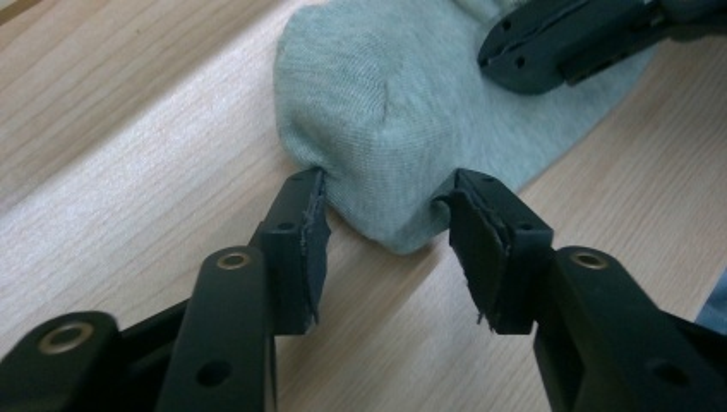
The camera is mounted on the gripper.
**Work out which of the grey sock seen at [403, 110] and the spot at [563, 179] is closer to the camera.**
grey sock seen at [403, 110]

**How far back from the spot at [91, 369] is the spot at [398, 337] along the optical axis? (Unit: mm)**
60

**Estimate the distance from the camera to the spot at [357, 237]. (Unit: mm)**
112

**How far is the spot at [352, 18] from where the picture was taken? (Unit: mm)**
96

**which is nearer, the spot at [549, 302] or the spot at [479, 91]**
spot at [549, 302]

